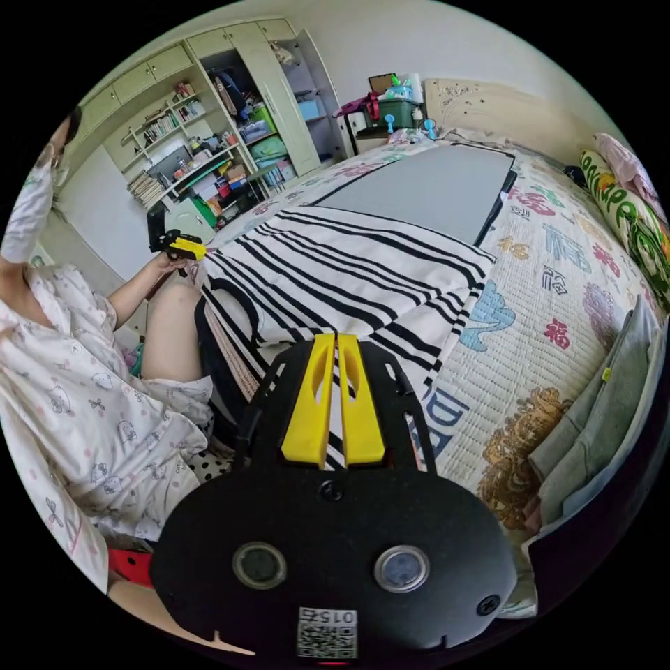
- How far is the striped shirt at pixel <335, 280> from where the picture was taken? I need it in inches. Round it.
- 16 inches
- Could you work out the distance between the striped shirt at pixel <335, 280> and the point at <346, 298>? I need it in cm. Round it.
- 6 centimetres
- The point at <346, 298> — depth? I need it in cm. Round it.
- 36 centimetres
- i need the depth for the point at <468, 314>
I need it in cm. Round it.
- 29 centimetres
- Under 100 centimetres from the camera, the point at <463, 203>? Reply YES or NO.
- YES
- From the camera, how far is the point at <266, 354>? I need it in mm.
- 352 millimetres
